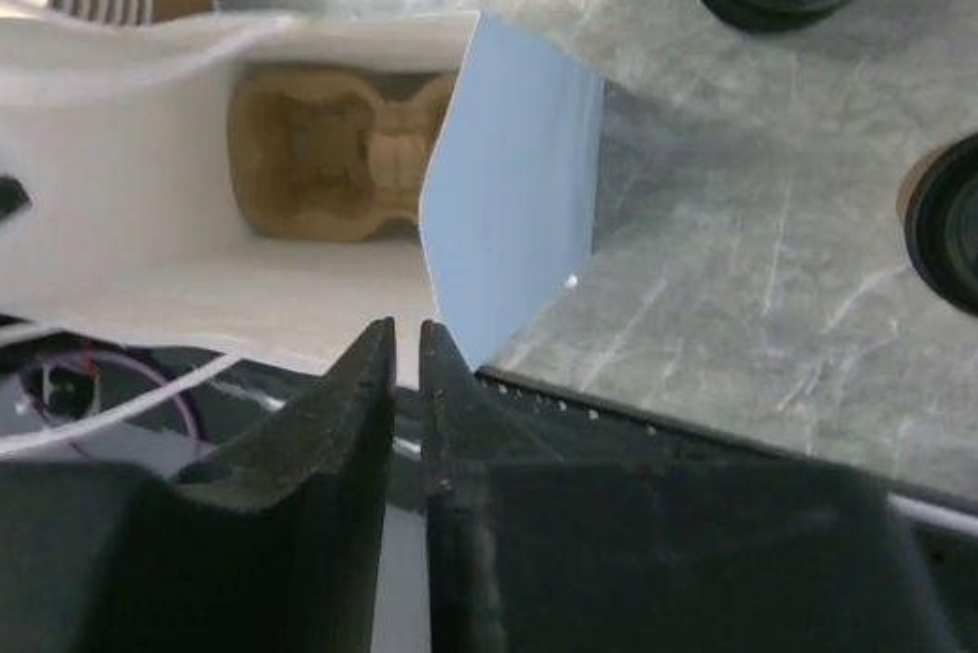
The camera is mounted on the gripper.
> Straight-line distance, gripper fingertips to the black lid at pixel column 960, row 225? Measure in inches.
10.9
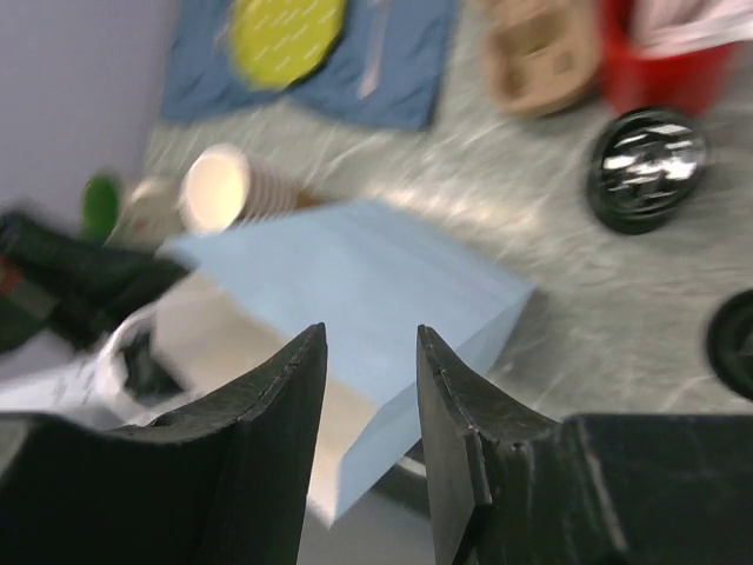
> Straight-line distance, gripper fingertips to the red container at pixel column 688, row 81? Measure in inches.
14.4
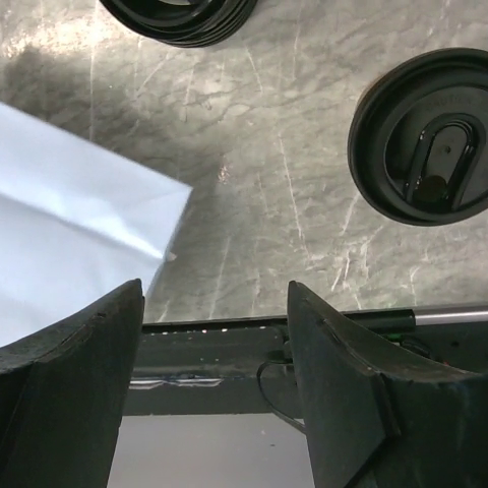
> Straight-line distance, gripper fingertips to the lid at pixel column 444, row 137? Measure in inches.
5.3
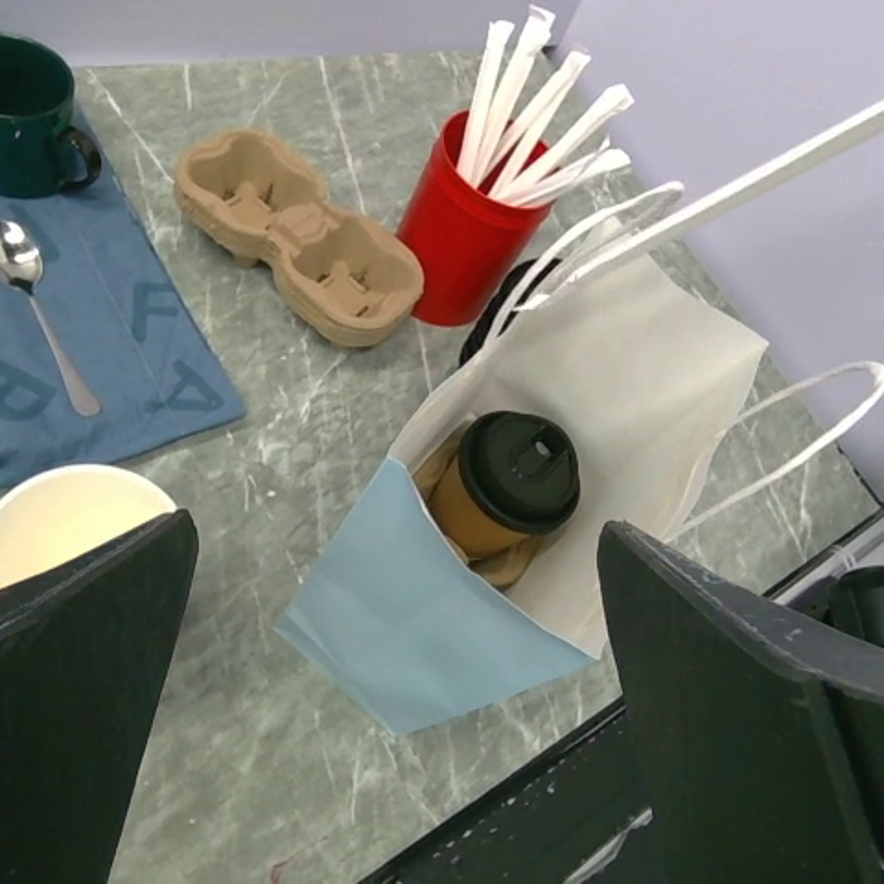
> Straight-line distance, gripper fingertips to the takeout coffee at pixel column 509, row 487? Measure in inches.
12.1
